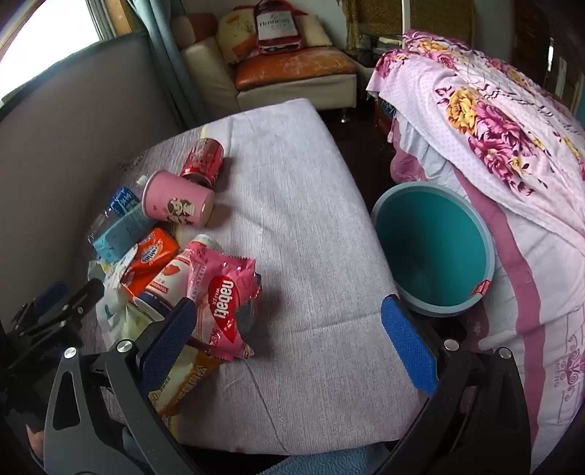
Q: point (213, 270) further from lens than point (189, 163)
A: no
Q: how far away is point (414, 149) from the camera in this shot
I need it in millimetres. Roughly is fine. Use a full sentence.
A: From the viewpoint of this photo, point (414, 149) is 558 mm away.
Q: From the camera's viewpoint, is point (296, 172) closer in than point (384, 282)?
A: no
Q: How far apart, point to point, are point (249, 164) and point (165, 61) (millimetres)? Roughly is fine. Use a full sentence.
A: Point (165, 61) lies at a distance from point (249, 164) of about 937 mm.
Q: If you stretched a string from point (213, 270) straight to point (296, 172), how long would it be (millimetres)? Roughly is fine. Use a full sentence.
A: Measured in 3D, the distance from point (213, 270) to point (296, 172) is 198 mm.
